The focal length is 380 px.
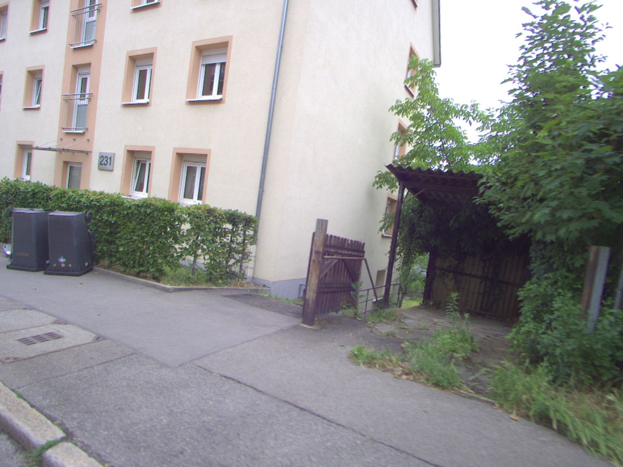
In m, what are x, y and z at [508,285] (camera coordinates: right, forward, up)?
(5.14, 10.12, -1.30)

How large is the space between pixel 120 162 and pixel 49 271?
5.56 metres

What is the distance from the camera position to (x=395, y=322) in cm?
648

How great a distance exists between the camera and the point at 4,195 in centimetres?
864

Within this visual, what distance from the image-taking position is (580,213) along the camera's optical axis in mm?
3532

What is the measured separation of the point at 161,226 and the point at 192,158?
4316mm

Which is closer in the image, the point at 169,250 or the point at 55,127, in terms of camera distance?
the point at 169,250

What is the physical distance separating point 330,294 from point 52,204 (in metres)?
5.96

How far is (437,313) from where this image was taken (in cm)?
878

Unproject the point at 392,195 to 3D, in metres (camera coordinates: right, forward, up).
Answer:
(2.98, 14.29, 1.36)

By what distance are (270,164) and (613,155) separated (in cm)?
630

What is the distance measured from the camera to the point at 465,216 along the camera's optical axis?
27.5ft

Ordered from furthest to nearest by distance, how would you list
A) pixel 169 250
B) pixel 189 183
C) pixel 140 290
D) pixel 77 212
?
pixel 189 183
pixel 77 212
pixel 169 250
pixel 140 290

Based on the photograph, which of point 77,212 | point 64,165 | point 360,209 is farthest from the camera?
point 64,165

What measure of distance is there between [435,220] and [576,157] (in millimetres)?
5880

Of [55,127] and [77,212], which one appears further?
[55,127]

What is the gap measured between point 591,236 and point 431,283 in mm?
6709

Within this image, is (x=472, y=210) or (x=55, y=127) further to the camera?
(x=55, y=127)

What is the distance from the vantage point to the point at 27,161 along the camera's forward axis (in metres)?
14.6

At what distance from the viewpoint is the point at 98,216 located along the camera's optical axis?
22.5ft

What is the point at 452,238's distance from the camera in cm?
969

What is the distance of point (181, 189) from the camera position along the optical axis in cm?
1028

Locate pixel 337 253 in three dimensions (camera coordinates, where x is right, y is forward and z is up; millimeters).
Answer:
(396, 5827, -289)
